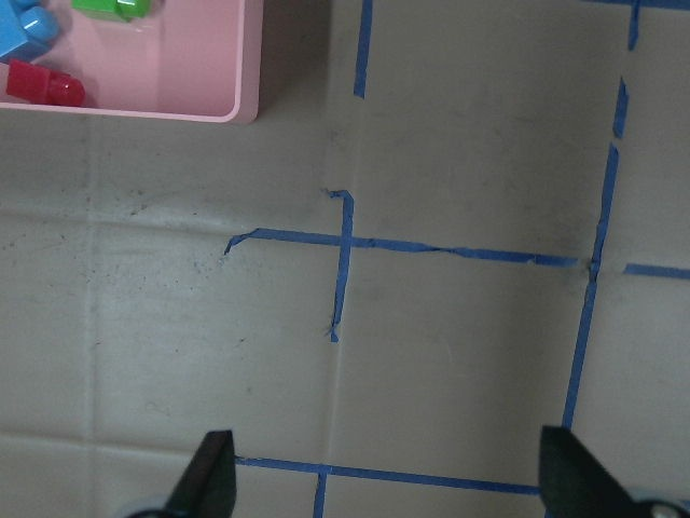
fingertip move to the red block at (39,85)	0.283 m left / 0.178 m up / 0.298 m forward.
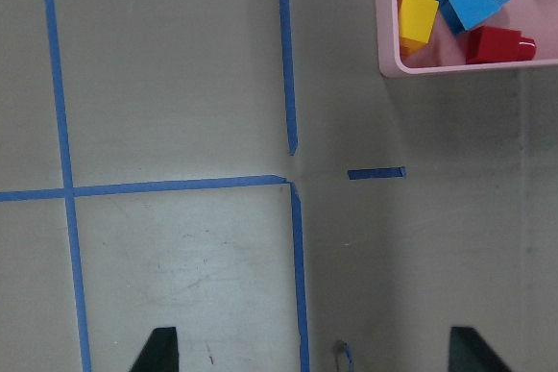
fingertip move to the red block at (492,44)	0.185 m right / 0.149 m up / 0.282 m forward.
